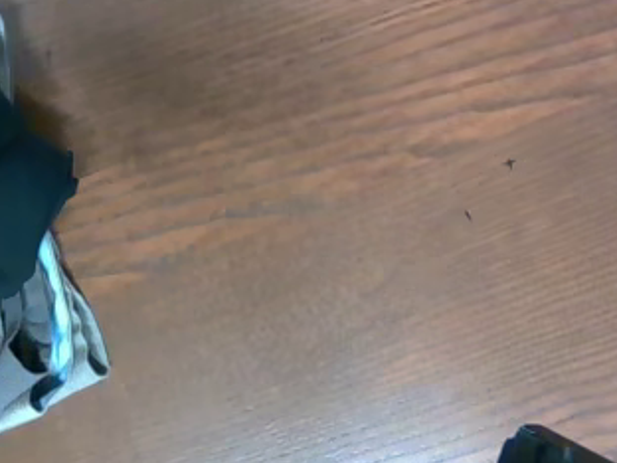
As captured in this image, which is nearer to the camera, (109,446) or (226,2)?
(109,446)

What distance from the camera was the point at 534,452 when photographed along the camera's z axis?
93 mm

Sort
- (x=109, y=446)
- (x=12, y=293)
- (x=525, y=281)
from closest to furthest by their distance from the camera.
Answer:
(x=12, y=293)
(x=109, y=446)
(x=525, y=281)

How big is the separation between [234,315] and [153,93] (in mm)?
141

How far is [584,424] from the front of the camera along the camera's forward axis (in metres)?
0.364

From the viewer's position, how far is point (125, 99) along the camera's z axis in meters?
0.378

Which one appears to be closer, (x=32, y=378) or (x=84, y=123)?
(x=32, y=378)

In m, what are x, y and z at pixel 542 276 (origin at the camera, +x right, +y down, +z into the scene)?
(0.124, 0.024, 0.375)

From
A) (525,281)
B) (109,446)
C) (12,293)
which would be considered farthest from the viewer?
(525,281)

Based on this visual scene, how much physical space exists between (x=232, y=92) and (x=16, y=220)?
15.3cm

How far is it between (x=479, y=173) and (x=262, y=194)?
122mm

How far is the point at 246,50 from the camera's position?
38.7cm

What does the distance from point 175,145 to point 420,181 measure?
5.61 inches

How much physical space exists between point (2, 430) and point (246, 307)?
0.483ft

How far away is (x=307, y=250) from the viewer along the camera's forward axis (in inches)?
14.57

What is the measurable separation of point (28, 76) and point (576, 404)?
1.195 feet

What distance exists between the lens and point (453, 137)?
0.385 m

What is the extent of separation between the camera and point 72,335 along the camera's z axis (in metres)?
0.336

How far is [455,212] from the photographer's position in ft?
1.240

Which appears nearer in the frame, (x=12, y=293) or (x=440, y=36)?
(x=12, y=293)

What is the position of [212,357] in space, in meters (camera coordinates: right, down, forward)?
(-0.055, 0.070, 0.357)

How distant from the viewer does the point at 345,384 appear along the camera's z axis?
0.360 meters

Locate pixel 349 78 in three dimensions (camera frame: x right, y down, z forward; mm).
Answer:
(22, -90, 387)
